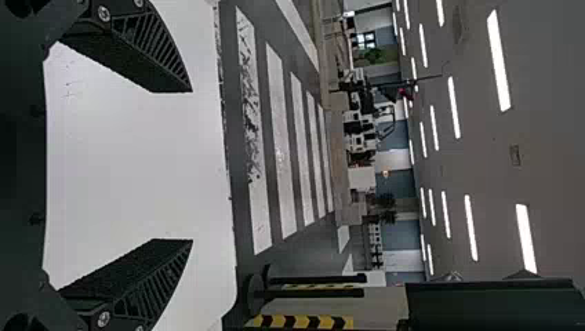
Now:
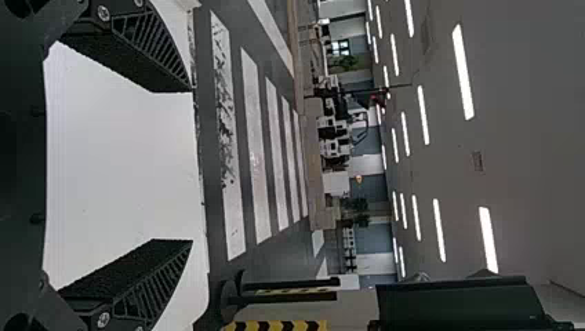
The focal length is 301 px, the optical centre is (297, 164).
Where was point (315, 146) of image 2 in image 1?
[340, 141]
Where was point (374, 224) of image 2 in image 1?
[401, 220]
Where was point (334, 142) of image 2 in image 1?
[360, 137]
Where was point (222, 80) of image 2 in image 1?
[248, 76]
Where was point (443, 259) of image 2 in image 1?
[475, 258]
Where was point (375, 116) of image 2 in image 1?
[403, 110]
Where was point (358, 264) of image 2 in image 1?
[384, 260]
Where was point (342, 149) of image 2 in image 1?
[368, 144]
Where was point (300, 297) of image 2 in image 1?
[326, 292]
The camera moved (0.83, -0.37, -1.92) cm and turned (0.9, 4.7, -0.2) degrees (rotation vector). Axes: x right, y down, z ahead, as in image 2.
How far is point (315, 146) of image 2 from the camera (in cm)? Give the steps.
Same point in image 1: (340, 141)
Lens distortion: small
Without the rotation = (340, 141) rotated by (-0.9, -4.7, 0.2) degrees = (315, 146)
Shift in x = 315 - 315 = 0 px, too small to triangulate
Depth ≈ 777.5 cm
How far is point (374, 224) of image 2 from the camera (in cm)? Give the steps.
Same point in image 1: (401, 220)
Lens distortion: small
Without the rotation = (401, 220) rotated by (-0.9, -4.7, 0.2) degrees = (374, 224)
Shift in x = 374 - 374 = 0 px, too small to triangulate
Depth ≈ 1491.1 cm
